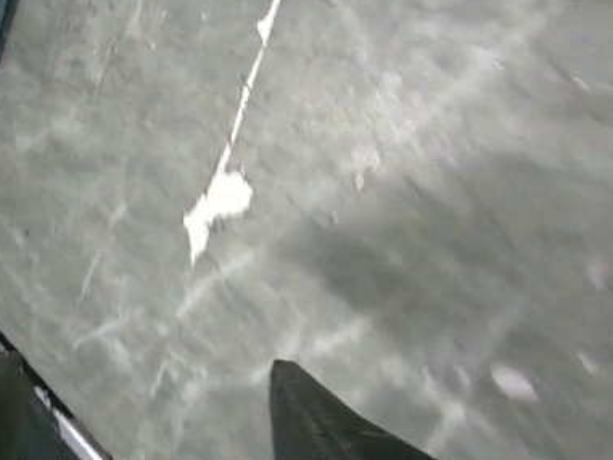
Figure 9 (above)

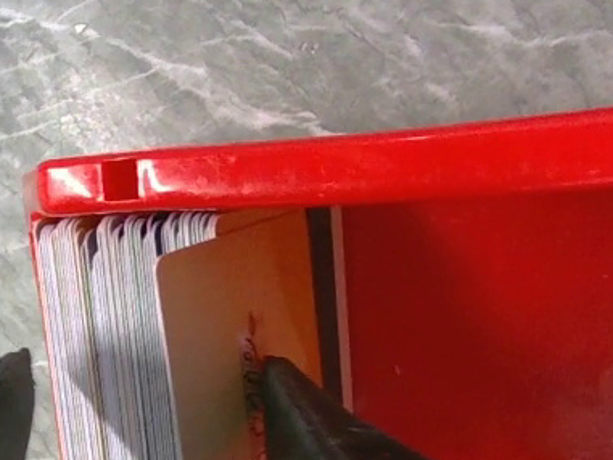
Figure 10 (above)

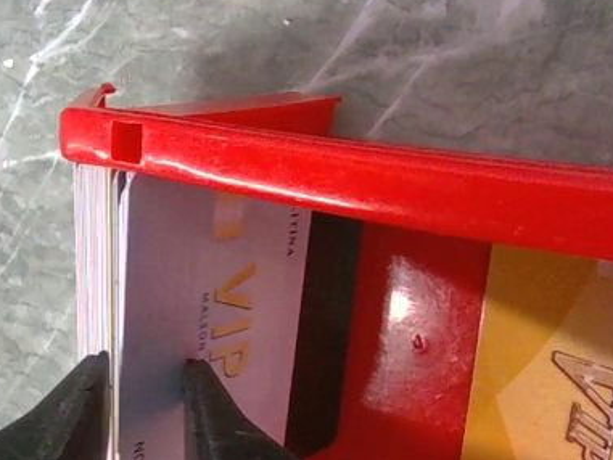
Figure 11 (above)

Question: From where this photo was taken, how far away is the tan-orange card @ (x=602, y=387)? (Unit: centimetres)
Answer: 16.0

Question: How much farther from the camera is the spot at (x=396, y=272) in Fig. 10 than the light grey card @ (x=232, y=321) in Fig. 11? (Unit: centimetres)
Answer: 3.1

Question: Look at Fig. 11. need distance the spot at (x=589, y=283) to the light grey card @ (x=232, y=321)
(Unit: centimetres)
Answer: 7.4

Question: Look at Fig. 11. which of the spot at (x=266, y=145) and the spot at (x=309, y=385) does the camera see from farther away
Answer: spot at (x=309, y=385)

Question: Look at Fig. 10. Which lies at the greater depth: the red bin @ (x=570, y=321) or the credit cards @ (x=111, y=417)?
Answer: red bin

